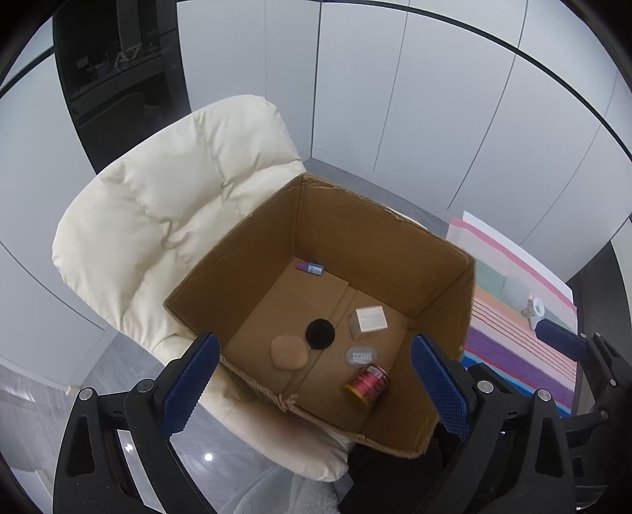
For this image, determine the depth of the spot at column 245, row 133.
Answer:
40.5 cm
Compare the depth of the spot at column 281, row 157 and the spot at column 397, row 203. Which is farther?
Answer:
the spot at column 397, row 203
closer one? the spot at column 392, row 395 / the spot at column 267, row 422
Answer:
the spot at column 267, row 422
